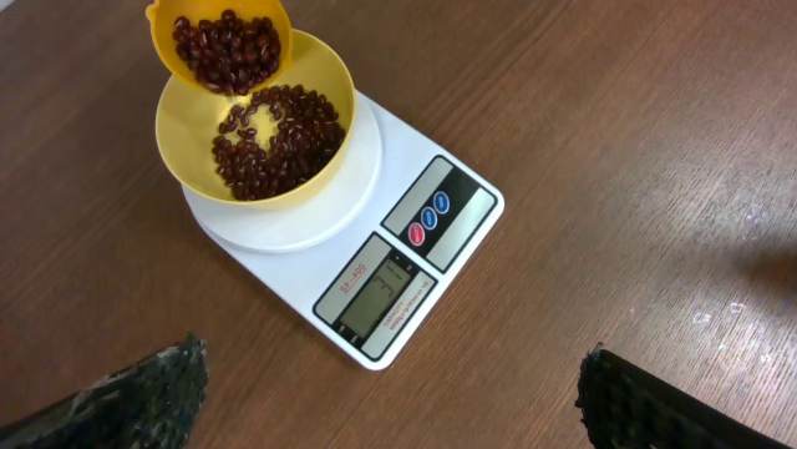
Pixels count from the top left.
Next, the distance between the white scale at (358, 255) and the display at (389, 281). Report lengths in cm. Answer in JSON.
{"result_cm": 2.7}
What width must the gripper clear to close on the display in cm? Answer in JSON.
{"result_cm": 2.1}
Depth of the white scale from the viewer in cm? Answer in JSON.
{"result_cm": 27.5}
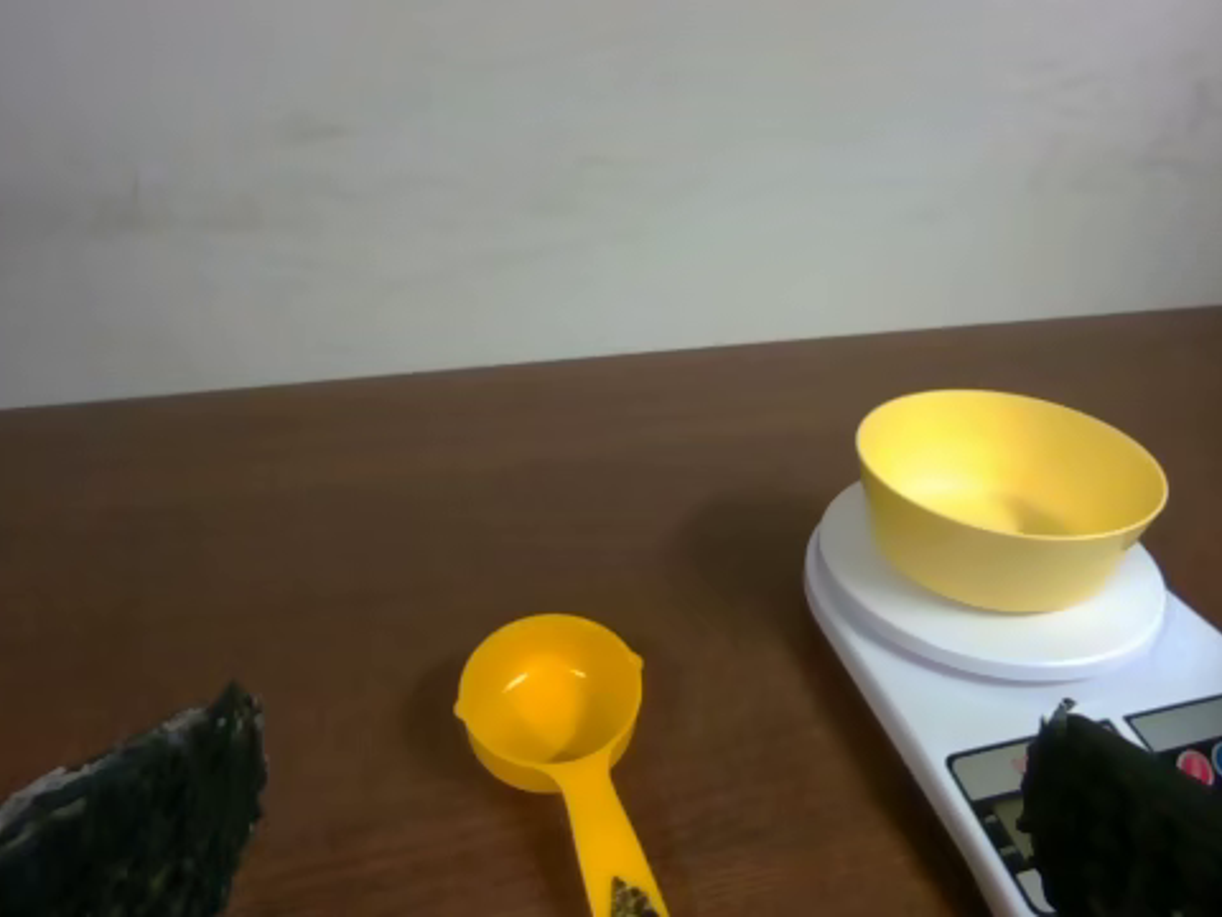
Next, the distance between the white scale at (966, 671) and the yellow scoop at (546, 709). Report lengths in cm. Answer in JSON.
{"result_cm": 15.9}
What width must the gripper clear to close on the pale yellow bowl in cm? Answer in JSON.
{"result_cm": 11.1}
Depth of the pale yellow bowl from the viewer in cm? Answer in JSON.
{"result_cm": 38.5}
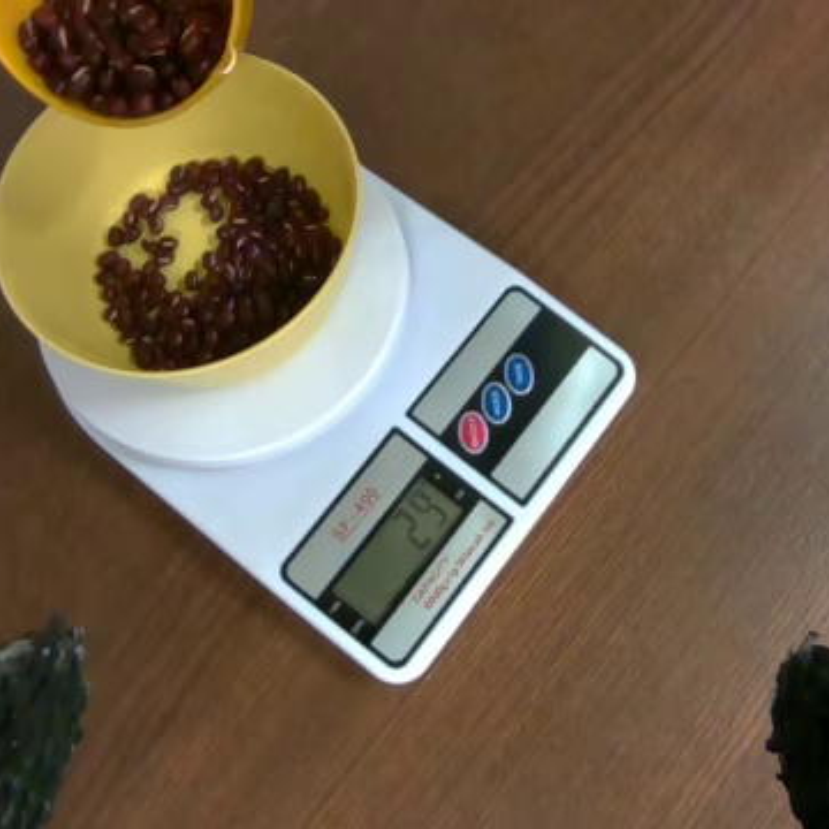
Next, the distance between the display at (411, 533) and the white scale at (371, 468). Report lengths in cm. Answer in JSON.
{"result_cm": 2.7}
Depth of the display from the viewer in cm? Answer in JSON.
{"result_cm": 27.2}
